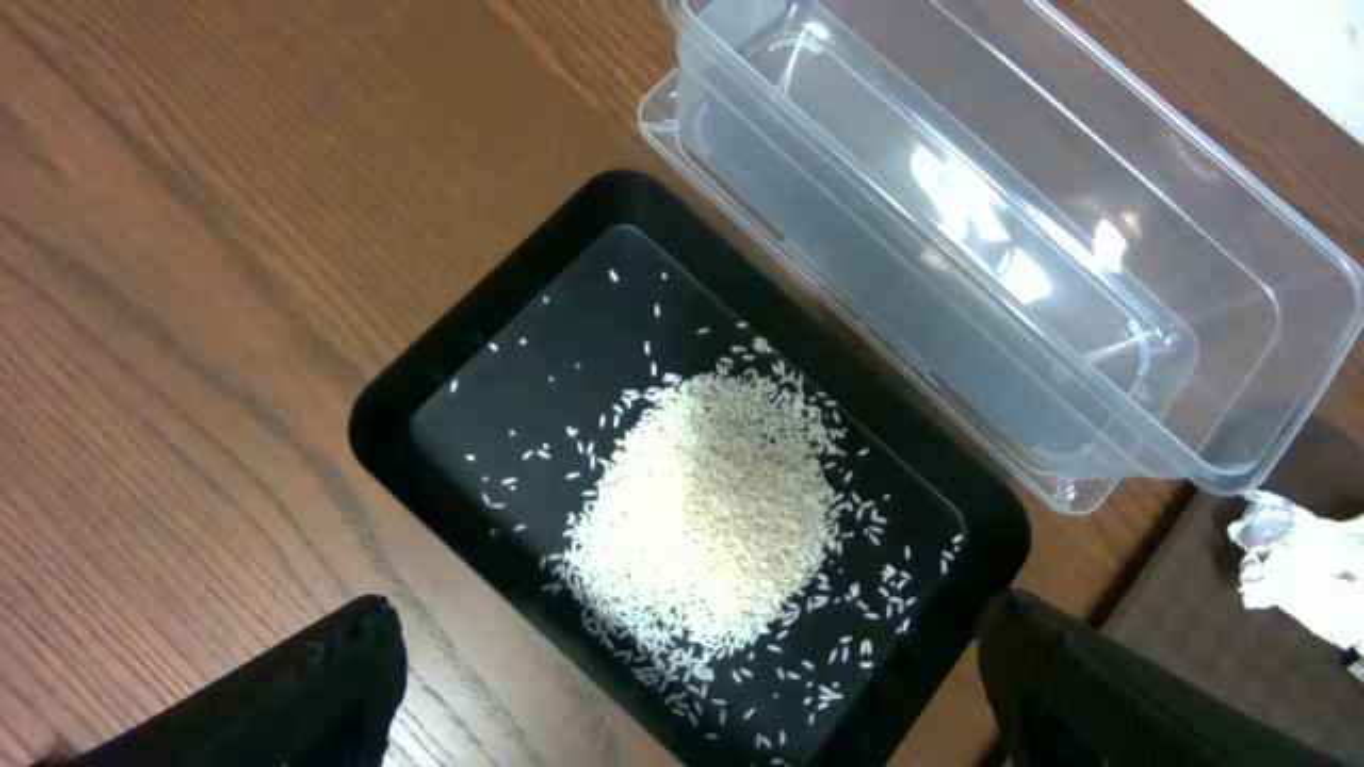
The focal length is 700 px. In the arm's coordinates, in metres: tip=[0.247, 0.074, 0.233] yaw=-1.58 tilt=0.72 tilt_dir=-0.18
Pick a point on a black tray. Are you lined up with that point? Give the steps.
Black tray: pixel (623, 231)
Going straight down, the gripper lands at: (608, 580)
Gap right in the picture ≈ 0.000 m
Gap up in the picture ≈ 0.179 m
Picture right, in the arm's axes = (cos(yaw), sin(yaw)) = (cos(-1.58), sin(-1.58)) = (-0.009, -1.000)
Picture up, in the arm's axes = (-sin(yaw), cos(yaw)) = (1.000, -0.009)
Move = gap right × picture right + gap up × picture up = 0.000 × (-0.009, -1.000) + 0.179 × (1.000, -0.009) = (0.179, -0.002) m
Goal = tip + move = (0.247, 0.074) + (0.179, -0.002) = (0.426, 0.072) m
Length of the move = √(0.179² + (-0.002)²) = 0.179 m
Lined up (within 0.02 m)? 0.179 ≥ 0.02, so no
